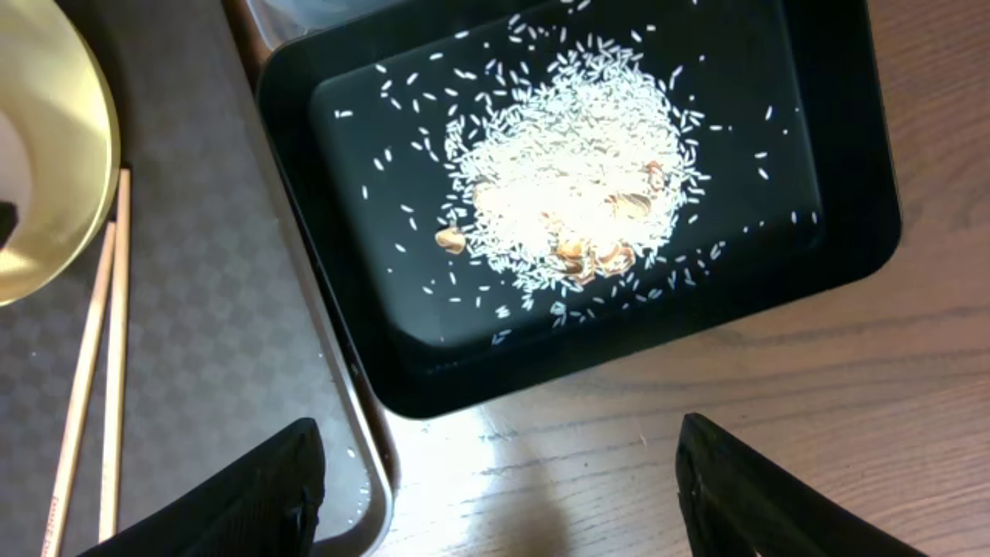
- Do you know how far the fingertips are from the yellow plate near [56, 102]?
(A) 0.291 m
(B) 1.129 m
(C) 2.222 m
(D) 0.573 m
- (A) 0.291 m
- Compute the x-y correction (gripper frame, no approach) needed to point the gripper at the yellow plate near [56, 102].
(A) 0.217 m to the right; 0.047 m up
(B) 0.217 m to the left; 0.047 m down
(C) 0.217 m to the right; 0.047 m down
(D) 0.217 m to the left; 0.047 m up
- (D) 0.217 m to the left; 0.047 m up
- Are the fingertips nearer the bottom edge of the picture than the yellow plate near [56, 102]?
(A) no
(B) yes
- (B) yes
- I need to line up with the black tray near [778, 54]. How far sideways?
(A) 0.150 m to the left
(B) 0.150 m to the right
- (B) 0.150 m to the right
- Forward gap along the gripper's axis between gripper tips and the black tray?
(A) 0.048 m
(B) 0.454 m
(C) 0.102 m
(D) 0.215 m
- (D) 0.215 m
